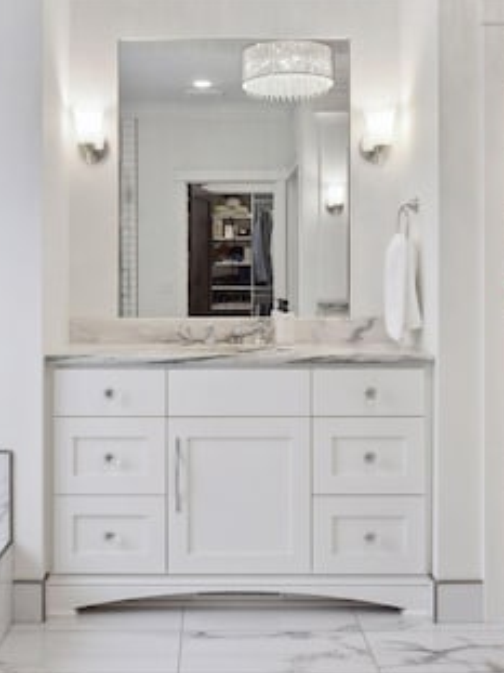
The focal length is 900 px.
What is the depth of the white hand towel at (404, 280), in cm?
316.7
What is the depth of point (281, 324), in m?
3.56
